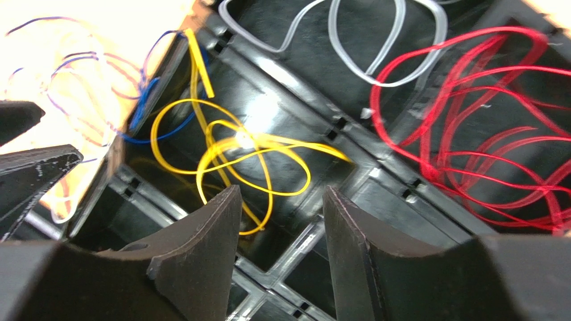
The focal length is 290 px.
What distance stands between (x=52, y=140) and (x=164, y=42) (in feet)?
0.525

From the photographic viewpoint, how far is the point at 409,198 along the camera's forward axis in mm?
188

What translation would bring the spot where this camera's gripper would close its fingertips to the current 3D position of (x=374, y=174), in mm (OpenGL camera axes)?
(60, 7, -34)

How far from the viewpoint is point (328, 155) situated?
0.257 meters

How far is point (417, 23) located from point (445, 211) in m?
0.149

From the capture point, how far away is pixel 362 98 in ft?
0.808

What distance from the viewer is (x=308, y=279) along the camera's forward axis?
238 mm

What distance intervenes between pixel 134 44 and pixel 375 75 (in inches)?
8.62

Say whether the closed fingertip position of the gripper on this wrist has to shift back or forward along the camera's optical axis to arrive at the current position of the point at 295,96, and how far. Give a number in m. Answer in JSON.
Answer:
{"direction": "forward", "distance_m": 0.030}

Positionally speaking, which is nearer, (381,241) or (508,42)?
(381,241)

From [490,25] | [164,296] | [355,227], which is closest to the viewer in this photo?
[164,296]

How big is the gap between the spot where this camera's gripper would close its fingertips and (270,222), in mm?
133

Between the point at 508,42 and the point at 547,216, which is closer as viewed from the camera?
the point at 508,42

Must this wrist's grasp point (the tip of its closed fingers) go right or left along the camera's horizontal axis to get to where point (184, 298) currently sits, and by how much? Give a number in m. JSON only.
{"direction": "left", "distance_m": 0.022}

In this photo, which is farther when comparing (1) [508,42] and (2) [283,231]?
(2) [283,231]

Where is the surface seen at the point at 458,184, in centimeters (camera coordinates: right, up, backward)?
(15.8, -2.3, -25.5)

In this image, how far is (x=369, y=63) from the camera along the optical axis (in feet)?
0.785

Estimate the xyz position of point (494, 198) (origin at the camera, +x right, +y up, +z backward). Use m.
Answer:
(0.187, -0.034, -0.250)

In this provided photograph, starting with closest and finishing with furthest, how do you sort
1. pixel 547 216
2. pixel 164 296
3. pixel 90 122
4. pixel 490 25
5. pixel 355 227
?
pixel 164 296, pixel 355 227, pixel 490 25, pixel 547 216, pixel 90 122

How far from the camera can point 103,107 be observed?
28.0 centimetres

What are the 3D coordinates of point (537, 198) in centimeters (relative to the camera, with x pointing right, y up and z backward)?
(19.8, -3.0, -22.0)

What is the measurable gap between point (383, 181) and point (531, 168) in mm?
158

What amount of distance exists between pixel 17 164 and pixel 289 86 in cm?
14.1

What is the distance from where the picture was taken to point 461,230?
0.189 meters

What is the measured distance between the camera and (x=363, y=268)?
7.0cm

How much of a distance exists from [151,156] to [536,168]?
0.328m

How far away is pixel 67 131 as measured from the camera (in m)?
0.290
